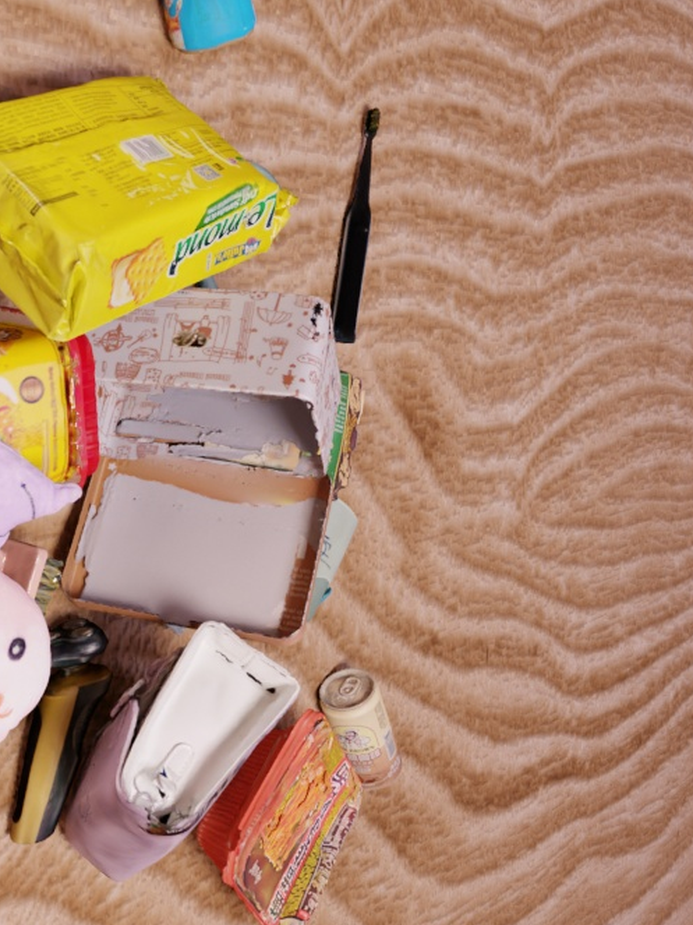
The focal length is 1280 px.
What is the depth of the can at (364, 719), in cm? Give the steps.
Edge pixels: (334, 670), (388, 777)
Physical size: about 11.7 cm
Size in pixels = sqrt((388 - 334)^2 + (777 - 670)^2) = 120 px
Depth = focal length * physical size / size in pixels = 1280 * 11.7 / 120 = 124.8 cm
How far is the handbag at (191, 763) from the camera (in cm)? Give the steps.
Edge pixels: (252, 646), (83, 858)
Physical size: about 19.2 cm
Size in pixels = sqrt((252 - 83)^2 + (858 - 646)^2) = 271 px
Depth = focal length * physical size / size in pixels = 1280 * 19.2 / 271 = 90.7 cm
